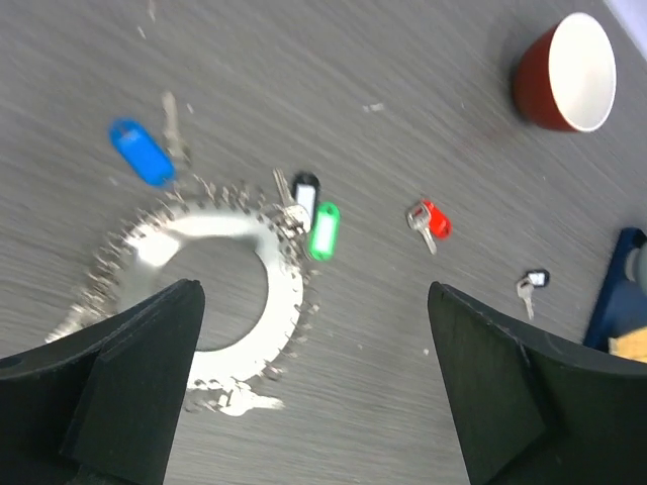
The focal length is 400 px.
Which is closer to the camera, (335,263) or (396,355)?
(335,263)

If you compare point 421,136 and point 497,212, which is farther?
point 497,212

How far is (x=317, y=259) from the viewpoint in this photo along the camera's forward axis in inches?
13.02

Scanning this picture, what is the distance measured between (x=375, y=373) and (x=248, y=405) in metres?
0.121

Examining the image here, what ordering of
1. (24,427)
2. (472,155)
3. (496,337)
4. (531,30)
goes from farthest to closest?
(531,30)
(472,155)
(496,337)
(24,427)

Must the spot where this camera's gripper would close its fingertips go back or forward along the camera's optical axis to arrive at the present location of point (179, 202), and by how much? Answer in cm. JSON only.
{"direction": "forward", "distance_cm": 12.8}

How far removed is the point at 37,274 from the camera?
0.784ft

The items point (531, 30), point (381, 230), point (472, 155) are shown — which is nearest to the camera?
point (381, 230)

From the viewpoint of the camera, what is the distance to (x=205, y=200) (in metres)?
0.286

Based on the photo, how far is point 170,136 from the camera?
273 millimetres

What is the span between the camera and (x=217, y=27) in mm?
286

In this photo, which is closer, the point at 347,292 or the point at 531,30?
the point at 347,292

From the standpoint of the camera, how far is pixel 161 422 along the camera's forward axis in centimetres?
11.2

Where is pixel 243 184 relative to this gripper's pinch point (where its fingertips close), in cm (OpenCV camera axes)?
(-5.8, -6.4, 14.9)

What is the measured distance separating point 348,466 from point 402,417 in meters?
0.069

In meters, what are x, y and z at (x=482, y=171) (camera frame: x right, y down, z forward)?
(0.169, -0.079, 0.423)

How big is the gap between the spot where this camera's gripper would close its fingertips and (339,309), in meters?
0.197

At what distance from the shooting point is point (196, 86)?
0.919 ft

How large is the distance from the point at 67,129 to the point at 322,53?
0.199 meters

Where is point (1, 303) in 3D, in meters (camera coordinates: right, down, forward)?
(-0.190, 0.035, 0.231)

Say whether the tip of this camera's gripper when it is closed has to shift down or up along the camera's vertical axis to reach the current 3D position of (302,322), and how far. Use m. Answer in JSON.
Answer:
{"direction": "down", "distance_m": 0.046}

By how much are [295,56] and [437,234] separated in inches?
8.24

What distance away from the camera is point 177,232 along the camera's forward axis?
277 mm

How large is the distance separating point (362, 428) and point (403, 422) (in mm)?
49

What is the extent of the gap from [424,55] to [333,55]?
10.3cm

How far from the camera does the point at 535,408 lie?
3.09 inches

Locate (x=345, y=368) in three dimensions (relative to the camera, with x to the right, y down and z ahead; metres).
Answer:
(0.018, 0.108, 0.347)
